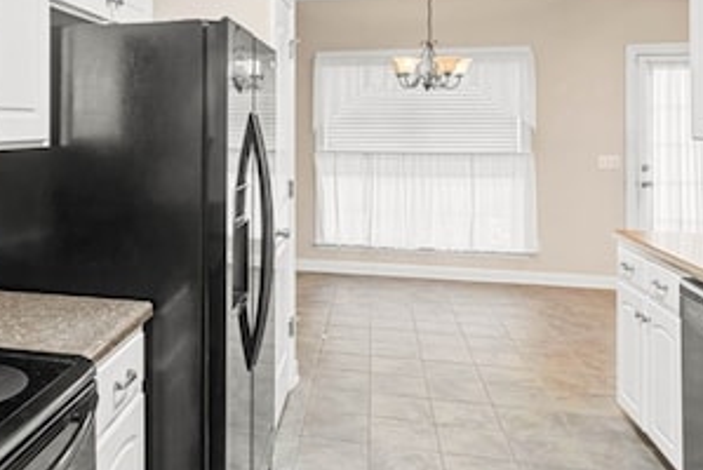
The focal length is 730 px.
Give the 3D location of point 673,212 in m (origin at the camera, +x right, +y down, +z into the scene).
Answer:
(2.56, -0.24, 6.80)

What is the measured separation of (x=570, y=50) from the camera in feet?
21.3

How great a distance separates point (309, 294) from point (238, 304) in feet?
12.7

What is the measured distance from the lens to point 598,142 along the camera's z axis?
21.7 feet

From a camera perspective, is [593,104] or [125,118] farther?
[593,104]

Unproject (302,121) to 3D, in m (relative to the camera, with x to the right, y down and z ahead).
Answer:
(-0.46, -1.05, 6.70)

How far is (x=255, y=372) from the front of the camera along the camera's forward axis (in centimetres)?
243

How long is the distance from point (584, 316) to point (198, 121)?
4.45 meters

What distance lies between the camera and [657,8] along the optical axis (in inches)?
253

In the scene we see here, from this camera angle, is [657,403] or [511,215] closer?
[657,403]

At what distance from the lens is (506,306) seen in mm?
5968

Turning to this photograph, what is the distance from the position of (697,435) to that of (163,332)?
1966 mm

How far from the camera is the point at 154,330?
2023 mm

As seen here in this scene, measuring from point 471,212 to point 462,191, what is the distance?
20 centimetres

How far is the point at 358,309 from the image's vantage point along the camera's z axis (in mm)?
5656

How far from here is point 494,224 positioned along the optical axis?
6.72m

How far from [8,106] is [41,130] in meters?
0.19

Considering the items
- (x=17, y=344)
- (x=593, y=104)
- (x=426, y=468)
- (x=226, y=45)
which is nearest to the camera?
(x=17, y=344)

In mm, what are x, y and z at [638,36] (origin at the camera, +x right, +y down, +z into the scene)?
(2277, -1658, 6467)

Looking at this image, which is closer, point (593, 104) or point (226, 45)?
point (226, 45)

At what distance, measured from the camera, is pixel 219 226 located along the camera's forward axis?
1.99 m

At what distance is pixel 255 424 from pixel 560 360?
107 inches

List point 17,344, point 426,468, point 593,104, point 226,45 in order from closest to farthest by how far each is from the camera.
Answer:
point 17,344 < point 226,45 < point 426,468 < point 593,104
